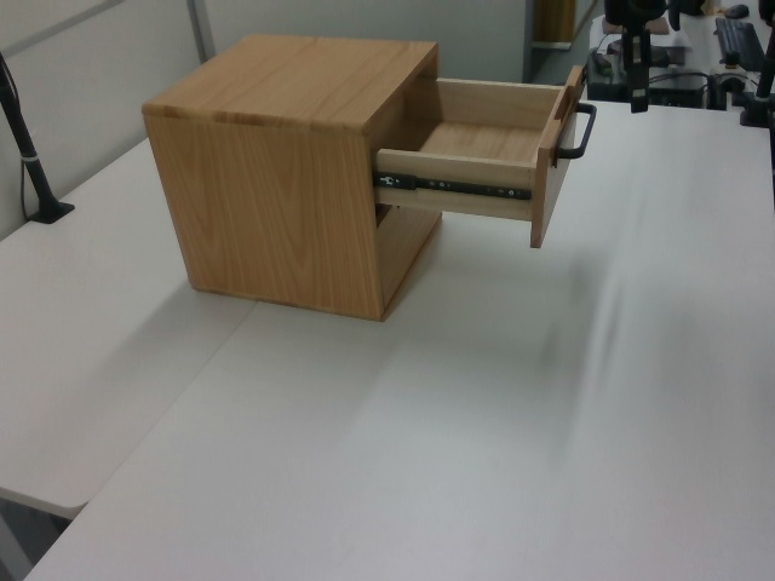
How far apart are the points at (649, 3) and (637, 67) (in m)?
0.08
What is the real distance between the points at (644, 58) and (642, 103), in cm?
9.0
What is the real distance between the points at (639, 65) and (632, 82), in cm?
4.3
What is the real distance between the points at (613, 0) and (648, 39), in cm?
7.1
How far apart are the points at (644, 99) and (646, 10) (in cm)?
13.1
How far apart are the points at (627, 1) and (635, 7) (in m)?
0.01
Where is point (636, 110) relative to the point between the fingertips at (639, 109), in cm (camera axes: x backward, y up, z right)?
0.4, -0.3, -0.6
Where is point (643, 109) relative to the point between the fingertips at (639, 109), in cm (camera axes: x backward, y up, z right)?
0.8, -0.2, 0.2
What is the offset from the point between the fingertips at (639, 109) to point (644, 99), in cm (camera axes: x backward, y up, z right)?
1.6, 1.0, 0.1
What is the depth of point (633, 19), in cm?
93.4
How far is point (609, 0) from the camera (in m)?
0.94
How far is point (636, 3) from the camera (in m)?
0.92
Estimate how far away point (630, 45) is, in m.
0.95
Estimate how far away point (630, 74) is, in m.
0.96
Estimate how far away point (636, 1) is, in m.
0.92
